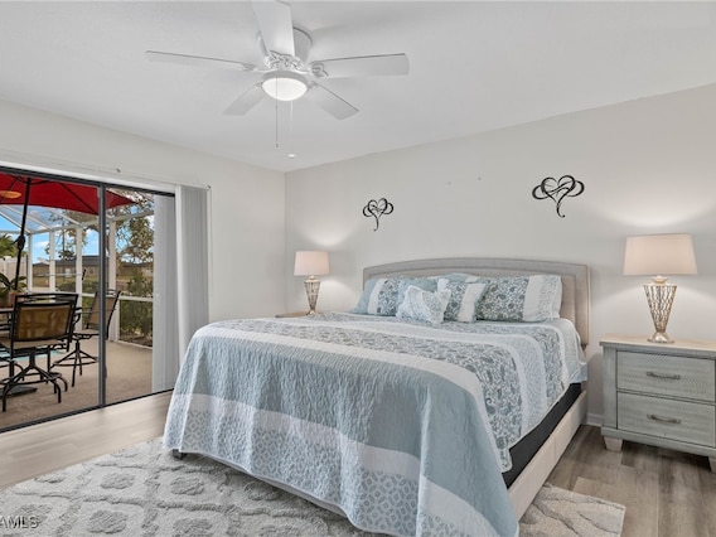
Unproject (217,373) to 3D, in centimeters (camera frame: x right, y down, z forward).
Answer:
(-81, 60, 238)

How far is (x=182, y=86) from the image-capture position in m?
2.80

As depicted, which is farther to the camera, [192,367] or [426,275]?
[426,275]

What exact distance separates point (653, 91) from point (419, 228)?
2.08 meters

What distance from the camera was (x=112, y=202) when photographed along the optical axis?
12.7ft

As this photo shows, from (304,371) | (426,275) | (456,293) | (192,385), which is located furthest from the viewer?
(426,275)

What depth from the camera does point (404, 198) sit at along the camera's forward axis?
425 centimetres

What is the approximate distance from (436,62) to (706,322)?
2.49 metres

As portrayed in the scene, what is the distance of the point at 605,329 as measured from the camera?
3182 millimetres

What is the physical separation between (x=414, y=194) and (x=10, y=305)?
3.68 m

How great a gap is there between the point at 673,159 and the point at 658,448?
1979mm

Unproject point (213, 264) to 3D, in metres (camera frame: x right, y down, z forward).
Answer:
(-1.55, -0.05, 4.44)

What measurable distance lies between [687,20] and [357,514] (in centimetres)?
283

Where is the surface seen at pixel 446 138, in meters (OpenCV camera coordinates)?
(0.83, -1.23, 3.91)

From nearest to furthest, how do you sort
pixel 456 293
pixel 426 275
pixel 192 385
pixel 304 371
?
1. pixel 304 371
2. pixel 192 385
3. pixel 456 293
4. pixel 426 275

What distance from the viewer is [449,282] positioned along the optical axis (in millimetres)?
3335

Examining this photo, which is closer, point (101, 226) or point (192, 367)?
point (192, 367)

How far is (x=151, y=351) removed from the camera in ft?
13.7

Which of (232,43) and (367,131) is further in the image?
(367,131)

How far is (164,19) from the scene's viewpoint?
206 cm

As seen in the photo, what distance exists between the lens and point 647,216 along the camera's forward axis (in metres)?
3.03

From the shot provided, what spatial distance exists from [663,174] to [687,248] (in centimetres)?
69

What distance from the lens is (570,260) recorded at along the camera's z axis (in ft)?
10.9
